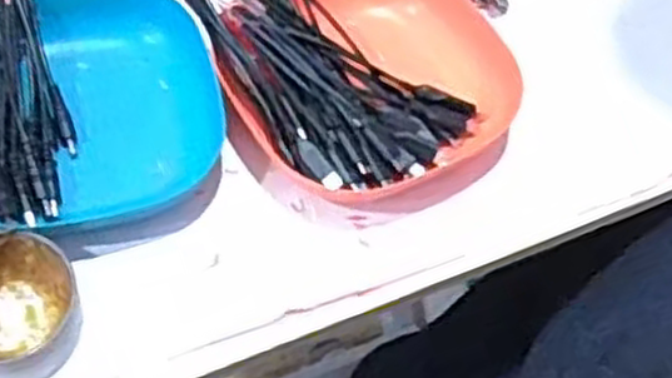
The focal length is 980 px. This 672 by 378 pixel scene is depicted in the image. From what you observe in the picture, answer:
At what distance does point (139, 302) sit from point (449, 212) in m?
0.156

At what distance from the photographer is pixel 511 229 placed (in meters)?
0.485

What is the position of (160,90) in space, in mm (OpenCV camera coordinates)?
(-90, -50, 497)

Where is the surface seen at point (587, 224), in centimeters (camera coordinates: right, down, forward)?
(12.5, 1.8, 50.2)

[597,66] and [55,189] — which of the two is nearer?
[55,189]

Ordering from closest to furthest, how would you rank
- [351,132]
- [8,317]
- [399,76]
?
[8,317]
[351,132]
[399,76]

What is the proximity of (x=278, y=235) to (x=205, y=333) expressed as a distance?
5.9 cm

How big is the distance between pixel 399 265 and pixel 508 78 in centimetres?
11.2

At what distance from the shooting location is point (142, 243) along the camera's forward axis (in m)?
0.458

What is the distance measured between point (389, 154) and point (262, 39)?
0.087 m

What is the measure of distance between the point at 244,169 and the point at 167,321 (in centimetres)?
9.0

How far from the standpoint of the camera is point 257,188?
48.1 cm

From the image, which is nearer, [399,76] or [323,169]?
[323,169]

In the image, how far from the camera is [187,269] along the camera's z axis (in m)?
0.454

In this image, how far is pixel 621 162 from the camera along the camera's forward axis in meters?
0.513

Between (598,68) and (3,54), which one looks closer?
(3,54)

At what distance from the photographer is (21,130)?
456 mm

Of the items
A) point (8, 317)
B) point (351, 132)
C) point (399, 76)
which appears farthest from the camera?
point (399, 76)

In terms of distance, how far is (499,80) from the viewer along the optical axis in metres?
0.500

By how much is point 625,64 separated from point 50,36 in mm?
303

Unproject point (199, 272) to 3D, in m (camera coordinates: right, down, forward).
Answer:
(-0.064, 0.039, 0.454)

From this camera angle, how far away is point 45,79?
1.579 ft

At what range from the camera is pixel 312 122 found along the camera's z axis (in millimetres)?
473
